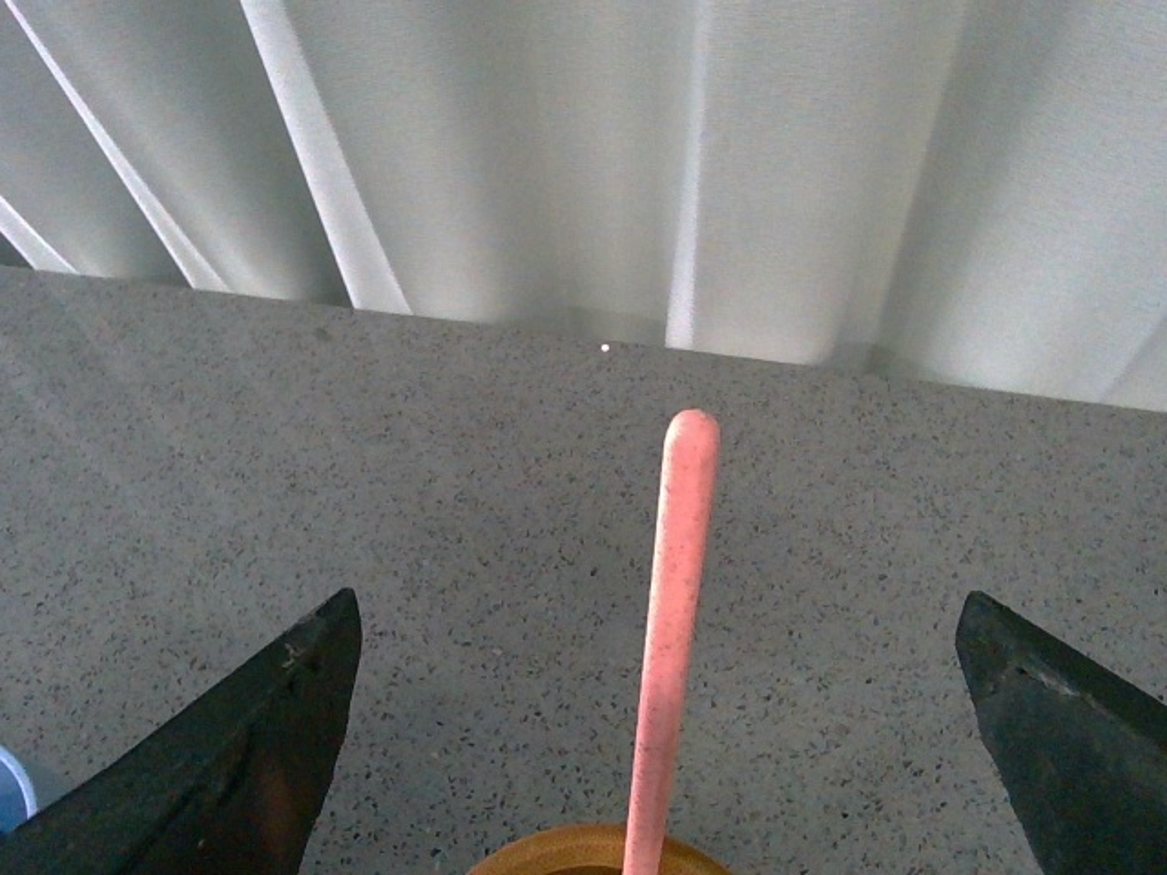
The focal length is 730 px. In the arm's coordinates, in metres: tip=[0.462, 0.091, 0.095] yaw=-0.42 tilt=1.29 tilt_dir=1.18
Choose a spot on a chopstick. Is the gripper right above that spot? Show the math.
Chopstick: pixel (670, 638)
Going straight down, the gripper lands at: (645, 658)
Gap right in the image ~ 0.004 m
Gap up in the image ~ 0.002 m
Image right, in the arm's axes = (cos(yaw), sin(yaw)) = (cos(-0.42), sin(-0.42)) = (0.913, -0.408)
Image up, in the arm's axes = (-sin(yaw), cos(yaw)) = (0.408, 0.913)
Move = gap right * image right + gap up * image up = 0.004 * (0.913, -0.408) + 0.002 * (0.408, 0.913) = (0.004, 0.000) m
Target = tip + move = (0.462, 0.091) + (0.004, 0.000) = (0.466, 0.091) m
Distance to move = sqrt(0.004**2 + 0.000**2) = 0.004 m
Lined up (within 0.02 m)? 0.004 < 0.02, so yes
